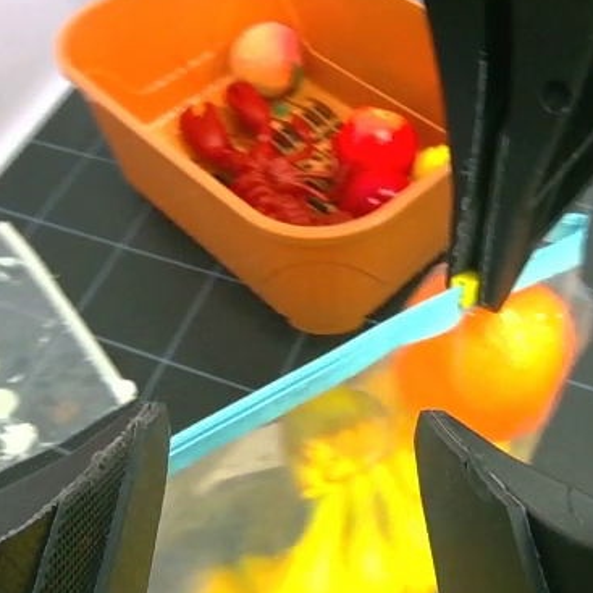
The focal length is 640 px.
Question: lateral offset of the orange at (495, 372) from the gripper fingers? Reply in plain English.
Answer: Looks like 0.074m right.

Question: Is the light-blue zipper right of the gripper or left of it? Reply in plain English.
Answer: I'd say right.

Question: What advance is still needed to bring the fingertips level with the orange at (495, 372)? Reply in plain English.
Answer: Roughly 0.060m.

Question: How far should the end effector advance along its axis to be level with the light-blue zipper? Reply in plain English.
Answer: Close to 0.060m.

